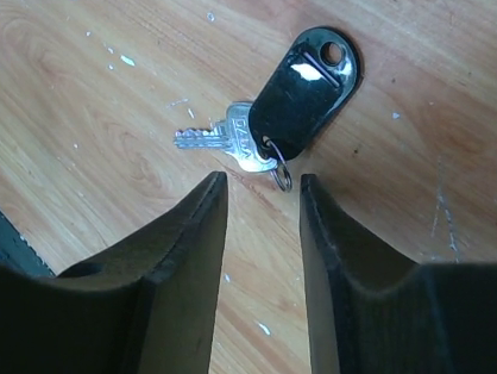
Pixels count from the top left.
is the small key @ (230, 136) left of the jaws
a) No
b) Yes
b
Does aligning the hand with the black tag @ (316, 76) involve moving right?
a) Yes
b) No
a
Estimate depth: the small key @ (230, 136).
a) 0.317 meters
b) 0.165 meters
b
Distance the end effector must still advance to draw even with the black tag @ (316, 76) (m)?
0.013 meters
